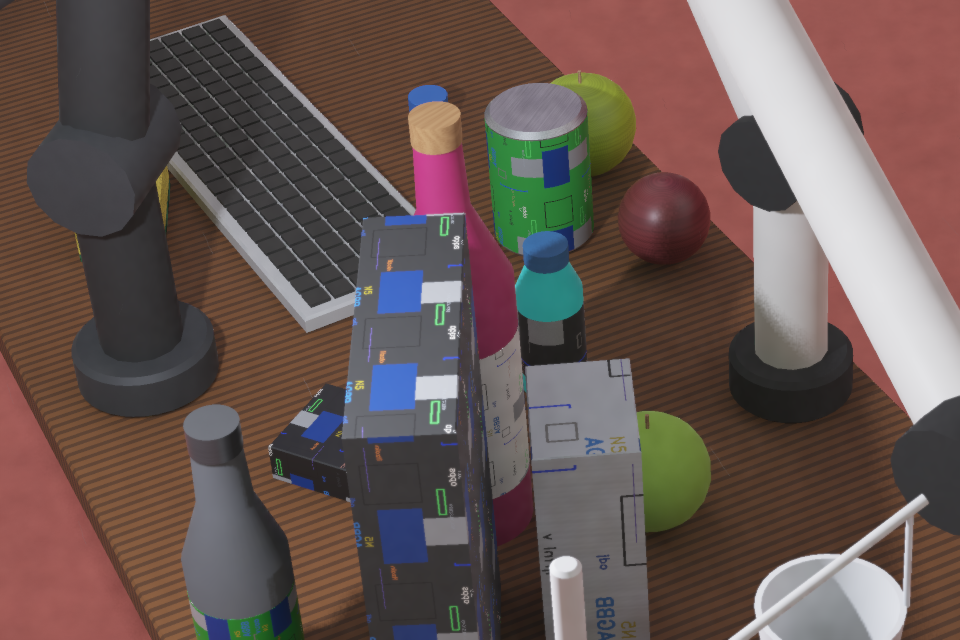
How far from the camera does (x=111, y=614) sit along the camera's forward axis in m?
2.447

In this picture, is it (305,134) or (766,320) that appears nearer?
(766,320)

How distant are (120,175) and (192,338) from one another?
0.560 feet

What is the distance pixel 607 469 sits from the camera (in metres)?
1.356

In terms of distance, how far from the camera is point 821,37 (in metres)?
3.229

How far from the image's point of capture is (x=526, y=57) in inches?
79.63

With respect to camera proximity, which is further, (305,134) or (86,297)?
(305,134)

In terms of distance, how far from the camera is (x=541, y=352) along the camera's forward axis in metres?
1.635

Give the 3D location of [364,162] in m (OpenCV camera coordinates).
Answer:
(-0.089, -0.121, 1.889)

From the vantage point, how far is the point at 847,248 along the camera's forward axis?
130.6 centimetres

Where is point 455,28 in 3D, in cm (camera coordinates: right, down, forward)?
(-2.1, -24.6, 206.9)

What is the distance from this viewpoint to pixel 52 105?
201.9cm

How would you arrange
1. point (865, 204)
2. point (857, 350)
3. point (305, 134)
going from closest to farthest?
point (865, 204)
point (305, 134)
point (857, 350)

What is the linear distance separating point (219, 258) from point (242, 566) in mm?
531

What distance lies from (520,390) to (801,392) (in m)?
0.210

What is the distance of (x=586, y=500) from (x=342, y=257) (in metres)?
0.468

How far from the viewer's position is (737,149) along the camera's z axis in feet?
4.985
